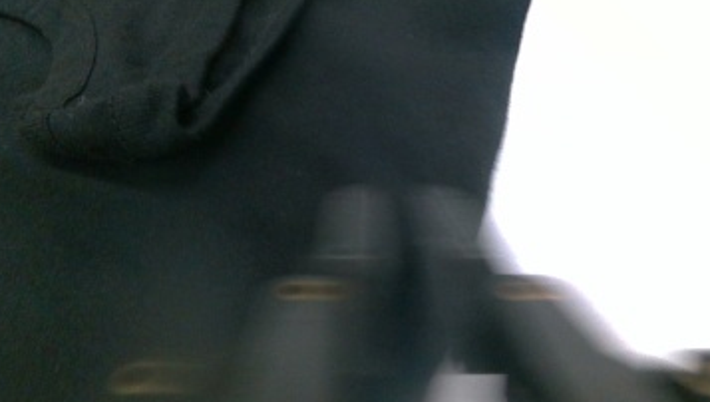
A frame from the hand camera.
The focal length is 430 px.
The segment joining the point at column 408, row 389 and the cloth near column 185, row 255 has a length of 2.7 inches.
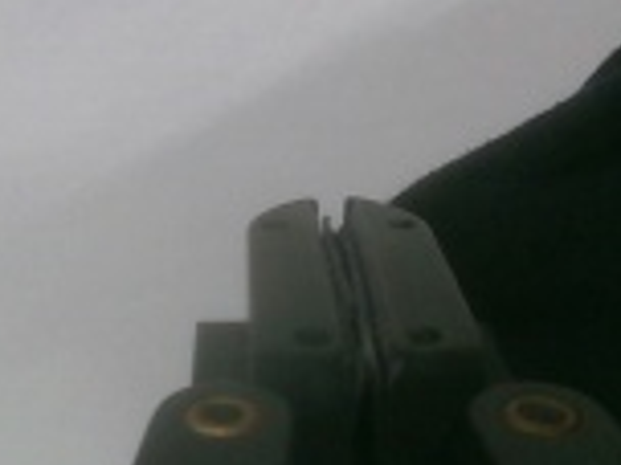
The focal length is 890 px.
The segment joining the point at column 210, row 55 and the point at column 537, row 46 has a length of 3.0 inches.
